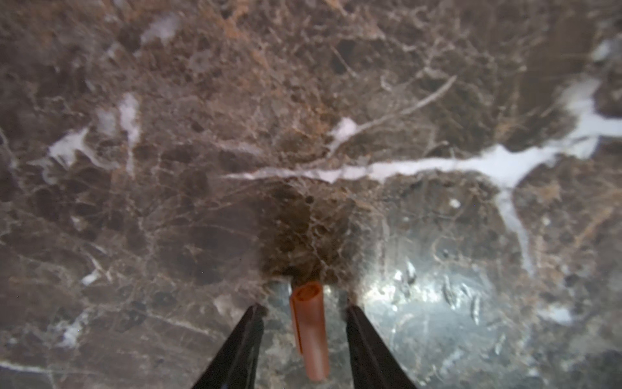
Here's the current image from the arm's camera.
From where the picture was taken, the brown cap near (309,333) is about 0.090m away.
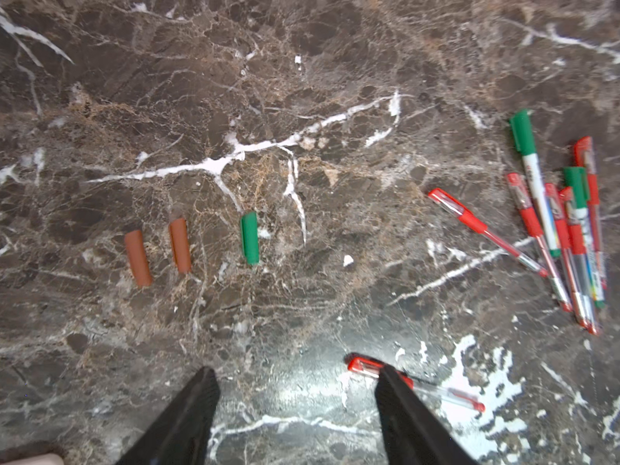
From where the picture was taken, the surface at (318,285) is about 0.242m away.
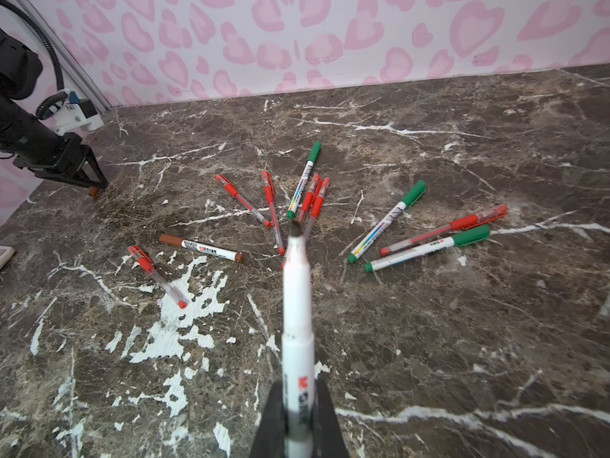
From where the picture was taken, the surface at (46,226) is about 0.460m away.
